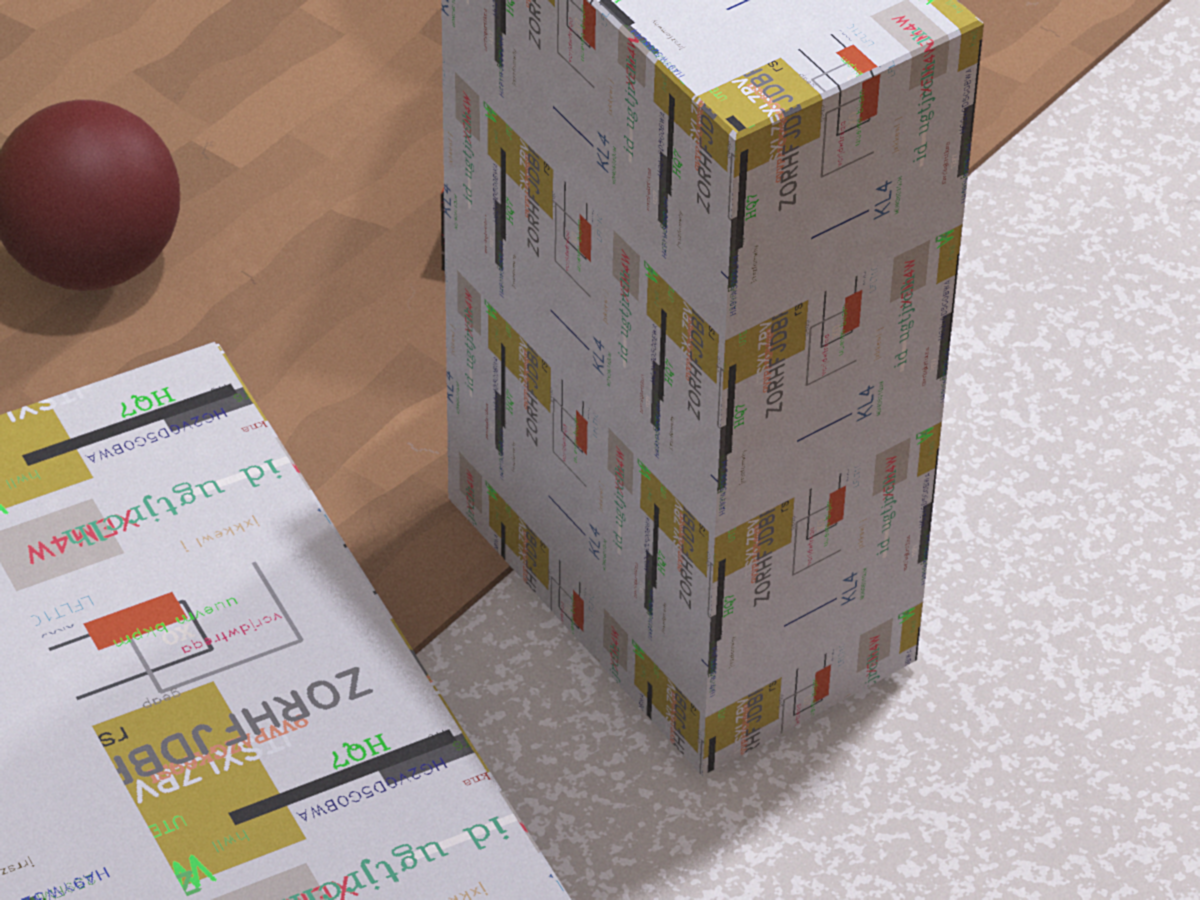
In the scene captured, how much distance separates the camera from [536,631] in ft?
3.125

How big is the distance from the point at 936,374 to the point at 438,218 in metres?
0.197

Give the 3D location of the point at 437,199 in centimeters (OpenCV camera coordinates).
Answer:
(-3.9, -6.0, 104.3)

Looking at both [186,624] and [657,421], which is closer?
[657,421]

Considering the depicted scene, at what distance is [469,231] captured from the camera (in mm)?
904

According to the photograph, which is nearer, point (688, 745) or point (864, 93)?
point (864, 93)

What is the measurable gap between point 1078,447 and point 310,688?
7.66 inches

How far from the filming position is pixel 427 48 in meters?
1.081

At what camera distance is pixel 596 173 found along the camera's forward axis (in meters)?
0.843

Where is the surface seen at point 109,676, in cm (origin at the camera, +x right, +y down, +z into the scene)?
(-10.3, 4.8, 91.5)

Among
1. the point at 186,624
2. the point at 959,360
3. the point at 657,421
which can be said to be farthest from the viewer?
the point at 959,360

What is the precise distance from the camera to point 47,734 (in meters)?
0.904

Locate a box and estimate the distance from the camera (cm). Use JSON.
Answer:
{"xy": [708, 332], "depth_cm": 83.1}

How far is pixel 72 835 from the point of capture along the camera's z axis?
0.886 meters

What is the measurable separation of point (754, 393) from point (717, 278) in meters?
0.034

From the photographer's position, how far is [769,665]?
909 millimetres

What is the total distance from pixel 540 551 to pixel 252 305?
0.378 feet

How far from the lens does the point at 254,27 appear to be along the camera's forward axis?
1.085 metres
